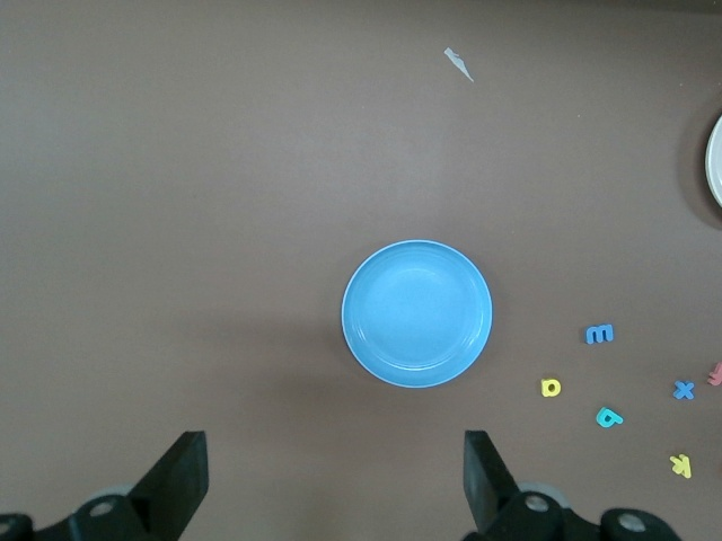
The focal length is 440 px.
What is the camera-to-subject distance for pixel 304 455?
2.015 ft

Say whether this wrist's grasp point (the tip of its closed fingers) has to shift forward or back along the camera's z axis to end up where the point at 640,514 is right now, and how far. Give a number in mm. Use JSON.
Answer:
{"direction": "back", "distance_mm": 68}

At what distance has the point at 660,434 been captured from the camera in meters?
0.620

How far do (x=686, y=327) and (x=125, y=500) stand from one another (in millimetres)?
712

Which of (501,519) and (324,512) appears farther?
(324,512)

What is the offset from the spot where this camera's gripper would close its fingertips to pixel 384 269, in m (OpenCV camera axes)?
(0.036, -0.070, 0.418)

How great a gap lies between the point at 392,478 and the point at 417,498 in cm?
4.9

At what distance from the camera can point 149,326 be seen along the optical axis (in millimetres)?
593

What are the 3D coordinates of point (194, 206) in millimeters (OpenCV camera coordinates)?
(-225, -91, 578)

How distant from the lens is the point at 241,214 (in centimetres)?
58.0

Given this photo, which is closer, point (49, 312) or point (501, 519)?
point (501, 519)

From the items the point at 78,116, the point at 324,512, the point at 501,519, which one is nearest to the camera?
the point at 501,519

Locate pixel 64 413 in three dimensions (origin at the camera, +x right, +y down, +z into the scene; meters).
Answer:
(-0.417, 0.192, 0.603)

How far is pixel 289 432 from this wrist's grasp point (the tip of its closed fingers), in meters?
0.483

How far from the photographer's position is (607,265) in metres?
0.594

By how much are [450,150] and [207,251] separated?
351 millimetres

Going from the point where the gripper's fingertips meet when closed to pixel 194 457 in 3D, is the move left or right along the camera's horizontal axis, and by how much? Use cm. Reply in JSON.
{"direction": "left", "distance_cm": 4.4}

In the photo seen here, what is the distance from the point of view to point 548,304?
1.963 feet

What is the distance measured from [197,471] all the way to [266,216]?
1.528 ft

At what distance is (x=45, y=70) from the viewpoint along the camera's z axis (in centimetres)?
55.7

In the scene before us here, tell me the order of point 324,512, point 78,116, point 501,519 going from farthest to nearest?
point 324,512
point 78,116
point 501,519

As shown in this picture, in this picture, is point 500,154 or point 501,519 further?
point 500,154

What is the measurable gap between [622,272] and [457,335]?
0.243 metres

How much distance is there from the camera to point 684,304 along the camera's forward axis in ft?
1.973

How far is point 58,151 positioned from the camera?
0.568m

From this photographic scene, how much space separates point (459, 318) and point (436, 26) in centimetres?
38.2

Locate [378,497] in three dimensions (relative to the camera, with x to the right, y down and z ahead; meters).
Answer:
(0.020, 0.318, 0.623)
